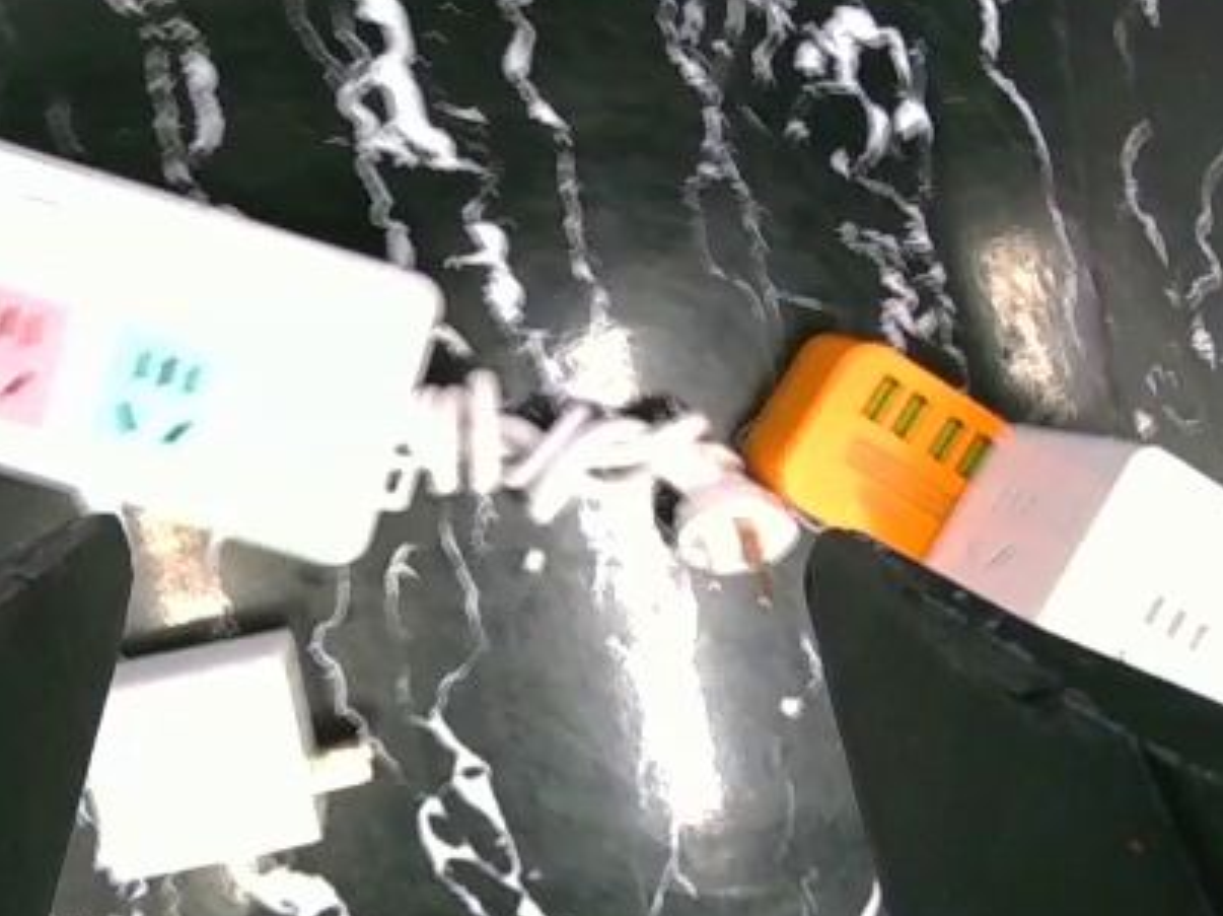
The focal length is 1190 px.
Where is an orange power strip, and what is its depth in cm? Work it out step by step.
Position in the image: (862, 439)
Edges: (781, 386), (957, 500)
Apparent span = sqrt((957 - 781)**2 + (500 - 386)**2) = 210 px
Real span ~ 5.6 cm
Distance = focal length * real span / apparent span = 1190 * 5.6 / 210 = 31.7 cm
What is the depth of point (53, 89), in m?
0.320
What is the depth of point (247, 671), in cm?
31.2
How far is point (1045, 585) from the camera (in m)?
0.267
